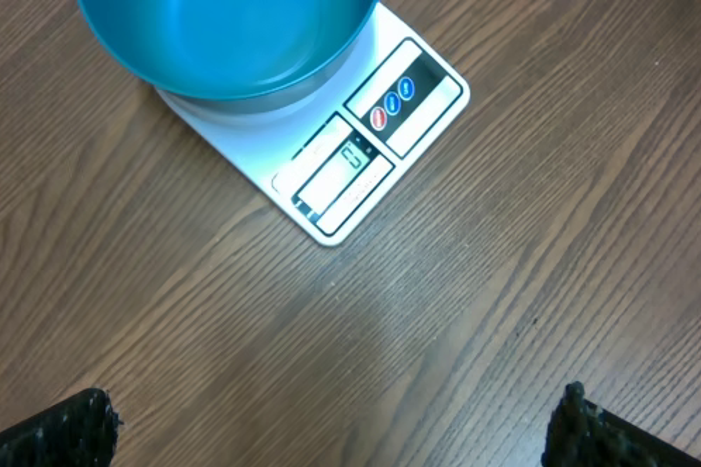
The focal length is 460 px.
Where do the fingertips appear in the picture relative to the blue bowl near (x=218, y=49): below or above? Below
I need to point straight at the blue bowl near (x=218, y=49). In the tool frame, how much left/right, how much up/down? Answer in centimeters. Left: 7.9 centimeters; up: 6.1 centimeters
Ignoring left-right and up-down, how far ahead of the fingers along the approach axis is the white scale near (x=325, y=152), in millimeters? 238 millimeters
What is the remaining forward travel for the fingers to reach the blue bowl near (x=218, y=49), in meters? 0.261 meters
